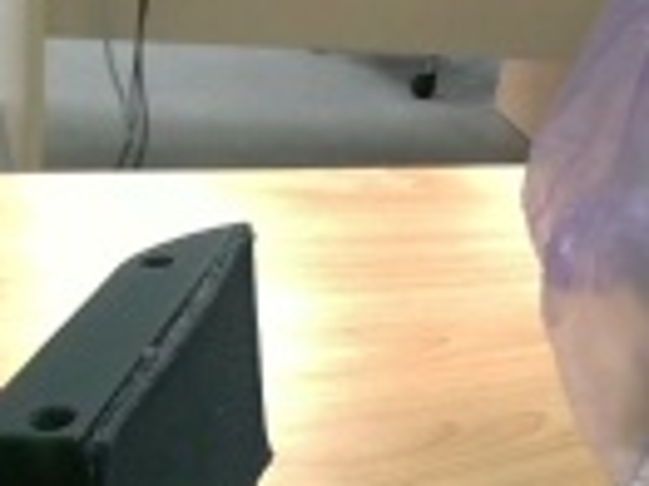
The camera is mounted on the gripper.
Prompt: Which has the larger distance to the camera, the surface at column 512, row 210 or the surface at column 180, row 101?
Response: The surface at column 180, row 101

